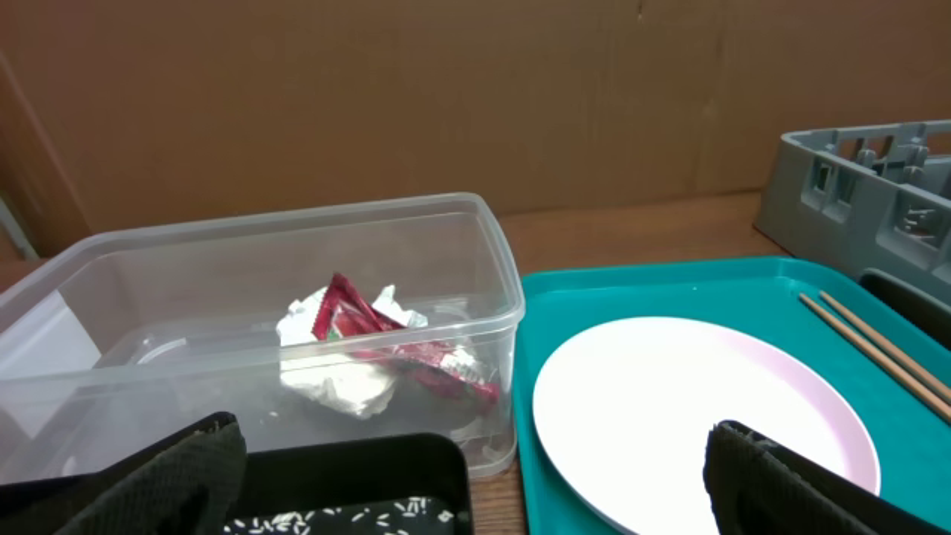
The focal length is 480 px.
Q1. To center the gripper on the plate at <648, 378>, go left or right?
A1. right

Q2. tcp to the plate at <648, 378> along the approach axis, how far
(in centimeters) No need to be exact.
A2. 20 cm

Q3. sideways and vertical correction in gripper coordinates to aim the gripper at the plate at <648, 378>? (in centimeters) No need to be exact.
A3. right by 12 cm / down by 14 cm

